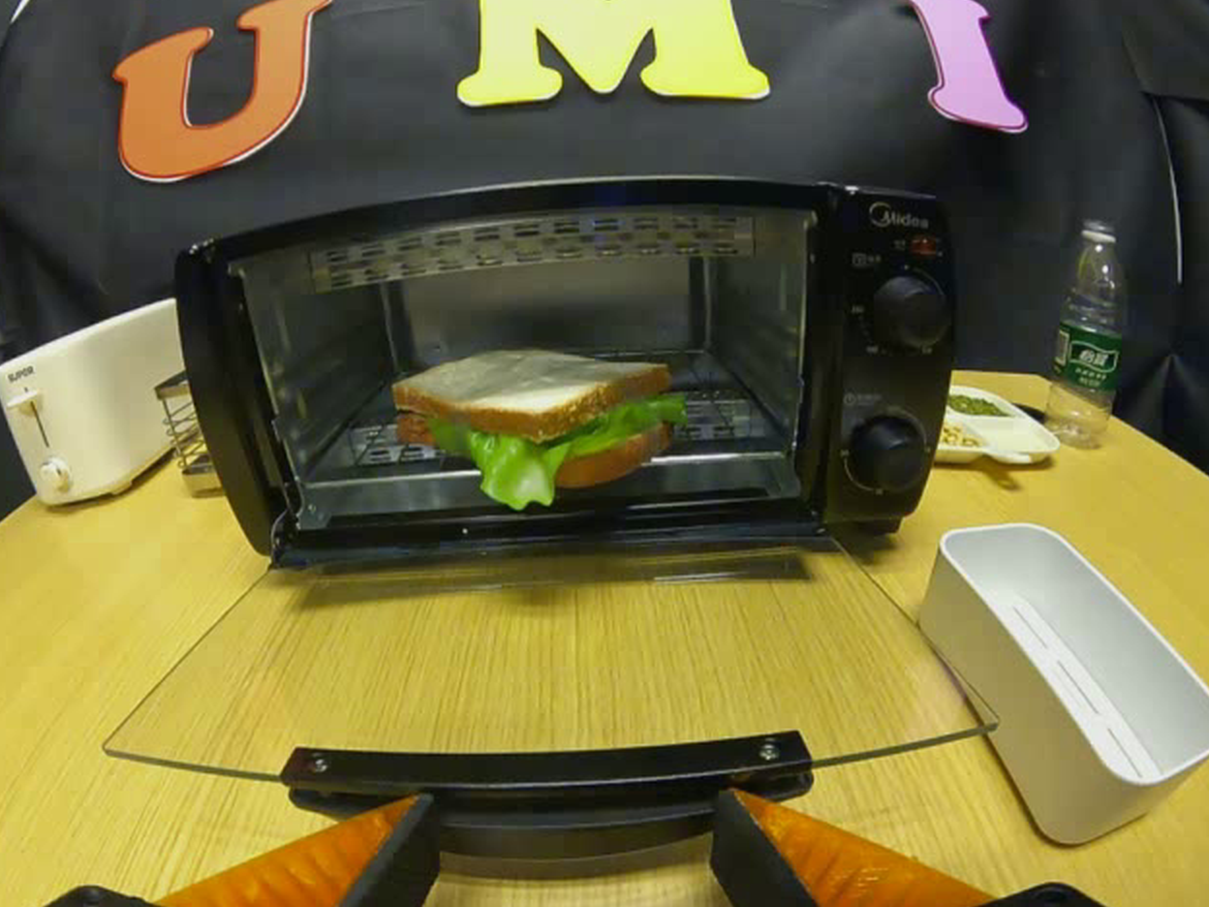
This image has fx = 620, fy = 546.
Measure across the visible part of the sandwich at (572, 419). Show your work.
True size ≈ 12.8 cm
Edges: (426, 443), (682, 401)
Apparent size = √((682 - 426)² + (443 - 401)²) = 259 px
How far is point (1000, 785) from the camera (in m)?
0.17
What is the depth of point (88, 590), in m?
0.32
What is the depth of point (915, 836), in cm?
16.1
